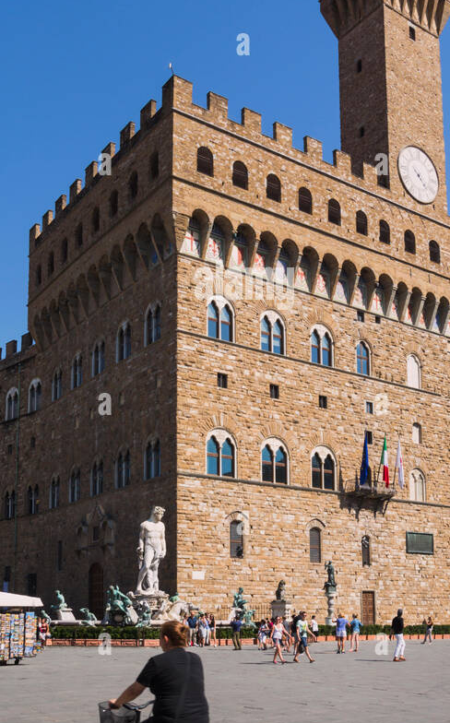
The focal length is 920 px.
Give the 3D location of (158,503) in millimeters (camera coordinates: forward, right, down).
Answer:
(31091, -2237, 4765)

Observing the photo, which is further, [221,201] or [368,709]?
[221,201]

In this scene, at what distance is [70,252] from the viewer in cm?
4069

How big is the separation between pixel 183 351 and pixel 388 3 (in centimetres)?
2089

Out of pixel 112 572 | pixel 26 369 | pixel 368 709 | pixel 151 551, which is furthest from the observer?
pixel 26 369

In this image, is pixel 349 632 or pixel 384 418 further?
pixel 384 418

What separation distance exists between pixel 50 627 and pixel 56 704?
17.4 meters

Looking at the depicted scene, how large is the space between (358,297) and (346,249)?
2.13 metres

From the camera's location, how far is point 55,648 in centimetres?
2880

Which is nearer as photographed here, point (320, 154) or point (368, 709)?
point (368, 709)

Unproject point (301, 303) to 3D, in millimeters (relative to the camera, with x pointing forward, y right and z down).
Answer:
(35356, 2969, -2228)

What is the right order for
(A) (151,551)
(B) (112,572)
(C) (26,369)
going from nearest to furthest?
(A) (151,551)
(B) (112,572)
(C) (26,369)

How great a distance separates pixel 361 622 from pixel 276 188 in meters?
16.7

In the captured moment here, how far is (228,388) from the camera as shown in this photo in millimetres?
32342

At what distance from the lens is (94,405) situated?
37.6 meters

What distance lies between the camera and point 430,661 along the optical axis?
2359cm

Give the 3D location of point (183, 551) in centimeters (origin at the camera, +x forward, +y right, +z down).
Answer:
(2954, -133, 605)

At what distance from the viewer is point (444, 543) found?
128ft

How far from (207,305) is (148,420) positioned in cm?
453

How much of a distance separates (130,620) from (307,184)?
17525mm

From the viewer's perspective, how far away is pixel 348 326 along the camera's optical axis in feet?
121

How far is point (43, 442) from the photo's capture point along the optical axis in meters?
42.9

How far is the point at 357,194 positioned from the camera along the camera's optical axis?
1488 inches
